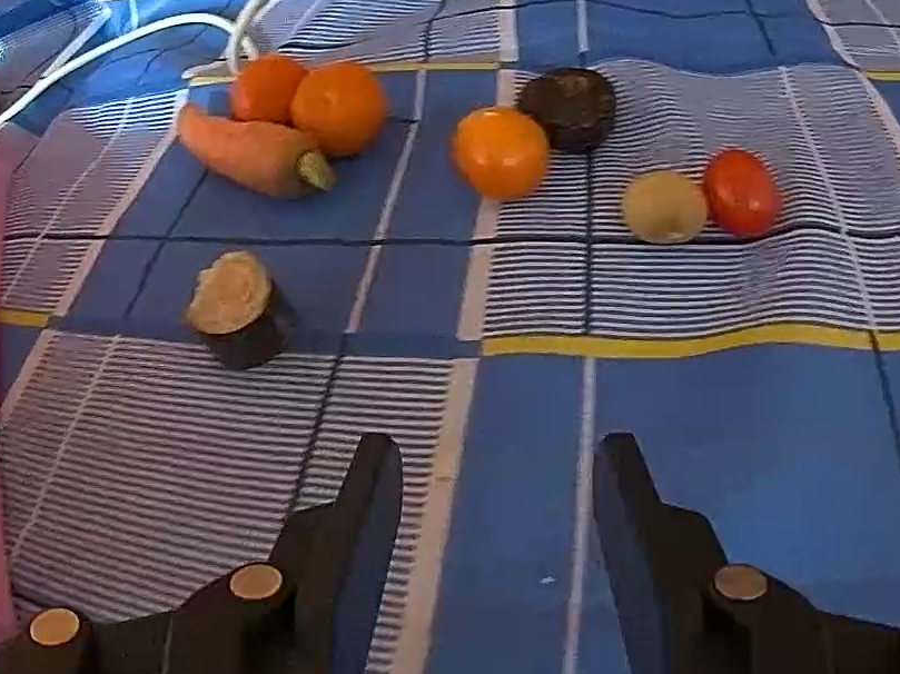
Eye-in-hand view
Query: Is the carrot at [245, 152] to the left or right of the red tomato at [743, 191] in the image?
Result: Left
Query: To put the carrot at [245, 152] where the yellowish fruit at [665, 208] is, should it go right or left in the photo?
Result: Right
Query: Would a 6.7 centimetres gap between the fingers be too small for the yellowish fruit at [665, 208]?
Result: No
